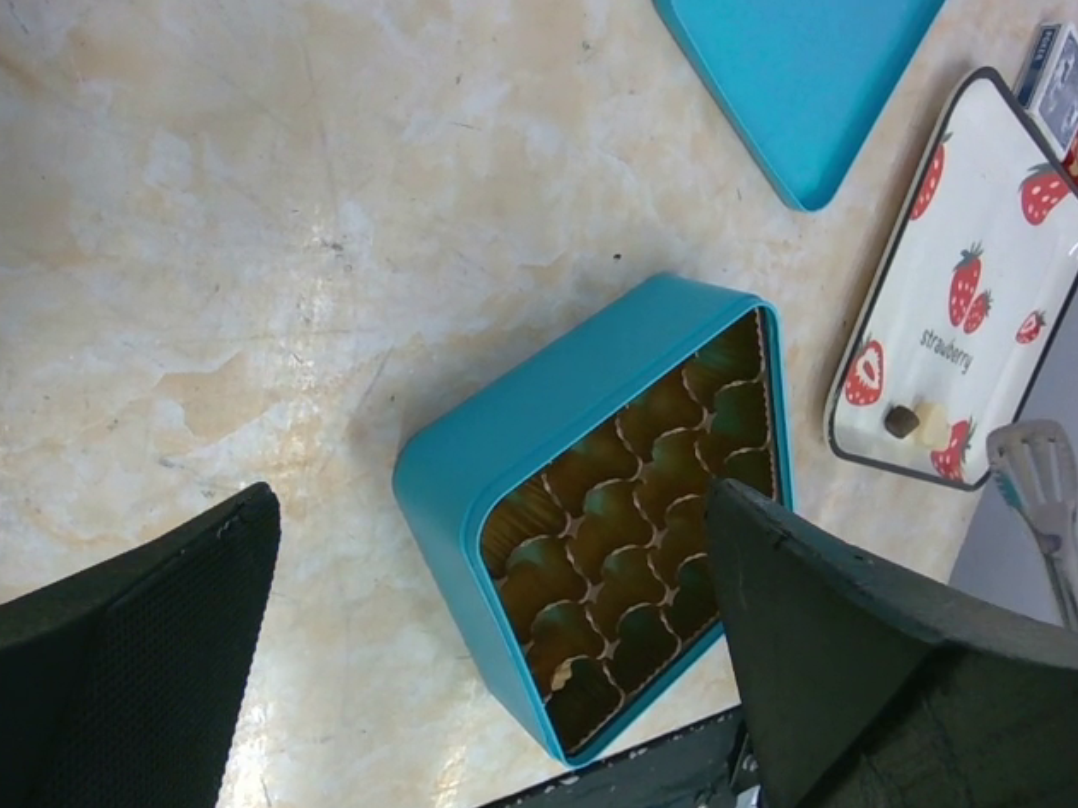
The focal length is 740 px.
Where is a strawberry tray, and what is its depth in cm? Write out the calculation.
Position in the image: (990, 245)
Edges: (899, 473), (1036, 130)
Apparent span = √((1036 - 899)² + (473 - 130)²) = 369 px
Actual span ≈ 27.3 cm
Distance from the camera = focal length · actual span / apparent span = 740 · 27.3 / 369 = 54.7 cm
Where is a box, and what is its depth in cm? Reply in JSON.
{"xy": [552, 480], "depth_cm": 30.7}
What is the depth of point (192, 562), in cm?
10.4
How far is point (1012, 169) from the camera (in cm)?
54.8
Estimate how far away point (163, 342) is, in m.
0.242
